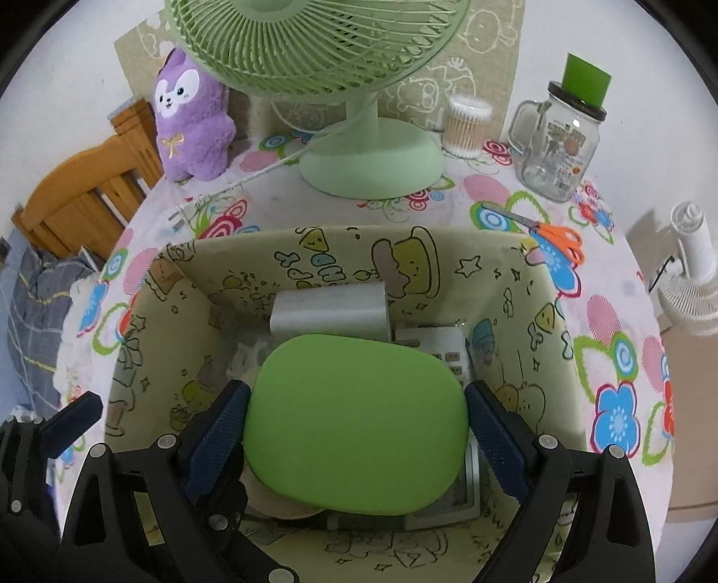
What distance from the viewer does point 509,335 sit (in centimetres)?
12.5

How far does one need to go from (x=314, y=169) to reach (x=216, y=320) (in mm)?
206

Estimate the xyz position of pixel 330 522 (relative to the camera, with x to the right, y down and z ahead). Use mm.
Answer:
(-16, 126, 125)

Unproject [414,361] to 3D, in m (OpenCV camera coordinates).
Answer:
(0.024, 0.023, 0.112)

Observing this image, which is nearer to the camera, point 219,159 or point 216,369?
point 216,369

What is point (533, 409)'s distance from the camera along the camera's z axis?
0.317 ft

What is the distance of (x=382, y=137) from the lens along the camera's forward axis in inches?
11.03

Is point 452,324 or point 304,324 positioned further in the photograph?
point 452,324

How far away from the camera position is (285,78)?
137 mm

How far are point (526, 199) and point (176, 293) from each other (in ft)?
1.134

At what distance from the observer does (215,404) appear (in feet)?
0.292

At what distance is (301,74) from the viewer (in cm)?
13.3

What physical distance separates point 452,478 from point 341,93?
0.245 meters

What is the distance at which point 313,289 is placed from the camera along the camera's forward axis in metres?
0.138

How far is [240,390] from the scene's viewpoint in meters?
0.101

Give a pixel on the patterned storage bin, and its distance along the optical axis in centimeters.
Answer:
[516, 287], 12.0 centimeters

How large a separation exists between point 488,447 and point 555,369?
0.134ft

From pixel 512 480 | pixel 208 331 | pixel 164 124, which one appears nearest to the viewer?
pixel 512 480
